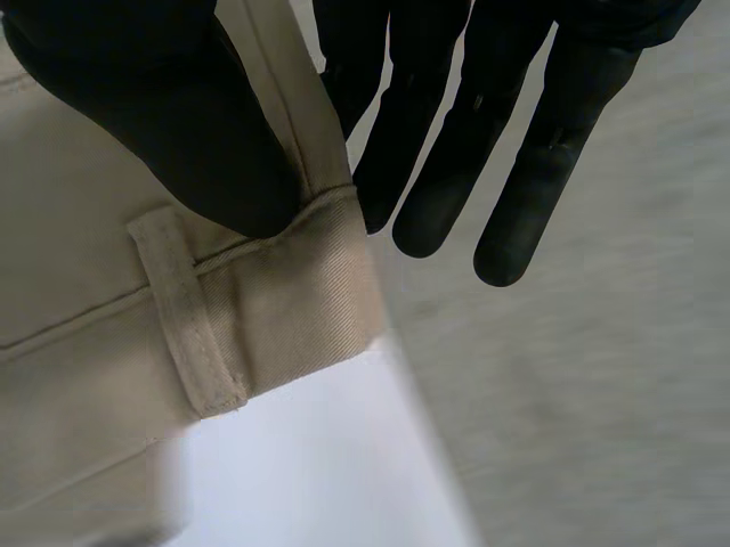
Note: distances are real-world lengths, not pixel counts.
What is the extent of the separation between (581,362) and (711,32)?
406mm

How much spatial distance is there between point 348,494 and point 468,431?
286 mm

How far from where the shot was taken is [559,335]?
578mm

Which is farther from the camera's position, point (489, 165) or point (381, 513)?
point (489, 165)

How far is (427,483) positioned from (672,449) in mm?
298

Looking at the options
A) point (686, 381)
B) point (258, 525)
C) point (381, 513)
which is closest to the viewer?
point (258, 525)

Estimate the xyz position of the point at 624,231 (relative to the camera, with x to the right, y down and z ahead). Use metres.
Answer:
(0.320, -0.046, 0.542)

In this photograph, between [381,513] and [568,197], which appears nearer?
[381,513]

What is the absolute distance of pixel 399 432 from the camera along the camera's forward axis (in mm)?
547

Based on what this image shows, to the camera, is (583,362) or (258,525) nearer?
(258,525)

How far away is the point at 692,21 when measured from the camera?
0.504 m

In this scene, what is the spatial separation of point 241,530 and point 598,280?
1.590ft

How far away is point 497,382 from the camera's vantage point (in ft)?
2.011

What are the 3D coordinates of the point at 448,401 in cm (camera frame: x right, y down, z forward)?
(12.6, 18.9, 64.2)

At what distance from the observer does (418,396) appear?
0.648 meters

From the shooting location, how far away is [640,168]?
0.531 metres

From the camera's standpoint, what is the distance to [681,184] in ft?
1.693

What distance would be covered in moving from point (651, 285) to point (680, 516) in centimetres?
28.2

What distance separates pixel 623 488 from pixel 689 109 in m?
0.464

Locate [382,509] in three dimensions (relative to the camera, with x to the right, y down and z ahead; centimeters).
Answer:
(2.1, 23.6, 43.9)

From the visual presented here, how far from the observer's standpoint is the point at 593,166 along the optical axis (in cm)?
55.0

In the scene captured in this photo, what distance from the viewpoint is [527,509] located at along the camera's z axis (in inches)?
23.97

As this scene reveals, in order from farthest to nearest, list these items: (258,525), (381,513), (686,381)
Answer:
(686,381)
(381,513)
(258,525)
